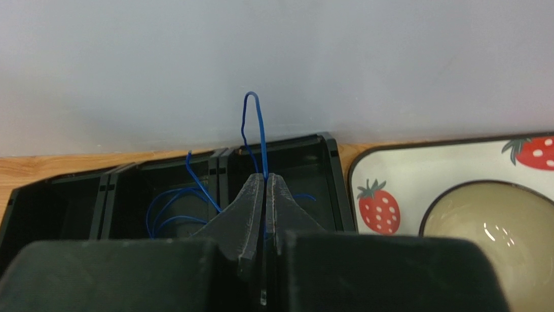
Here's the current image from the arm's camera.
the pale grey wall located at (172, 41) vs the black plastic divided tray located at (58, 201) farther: The black plastic divided tray
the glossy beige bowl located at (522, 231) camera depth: 0.300 m
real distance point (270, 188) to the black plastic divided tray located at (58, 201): 0.398 m
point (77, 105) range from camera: 0.345 m
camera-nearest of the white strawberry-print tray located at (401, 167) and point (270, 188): Point (270, 188)
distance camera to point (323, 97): 0.324 m
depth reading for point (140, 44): 0.264 m
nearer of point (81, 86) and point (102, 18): Point (102, 18)
